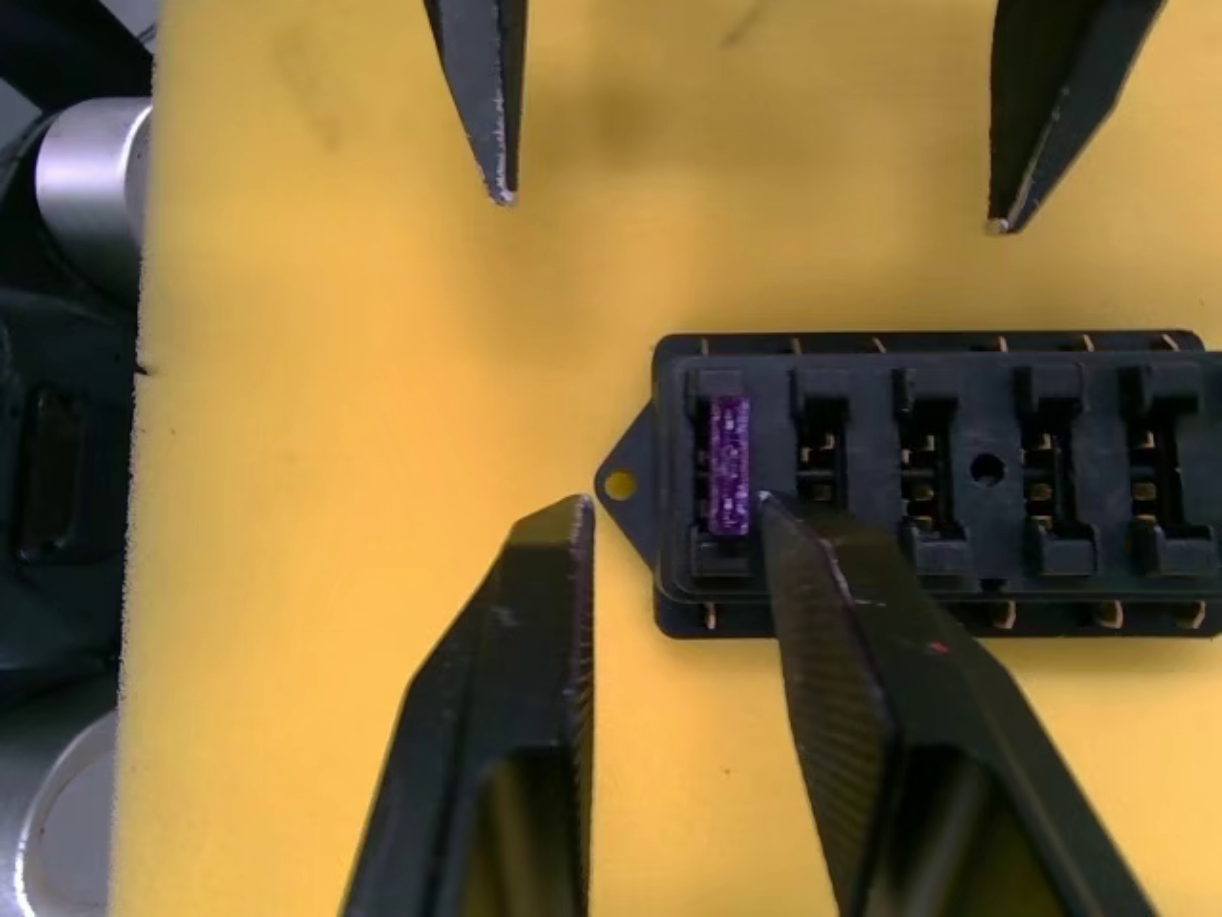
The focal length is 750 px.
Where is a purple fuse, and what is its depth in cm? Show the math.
Position in the image: (728, 467)
Edge pixels: (728, 396), (728, 535)
Size in the image = 535 - 396 = 139 px
True size ≈ 2.1 cm
Depth = focal length * true size / size in the image = 750 * 2.1 / 139 = 11.3 cm
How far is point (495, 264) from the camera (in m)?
0.144
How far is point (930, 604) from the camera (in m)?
0.069
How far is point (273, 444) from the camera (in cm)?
14.2
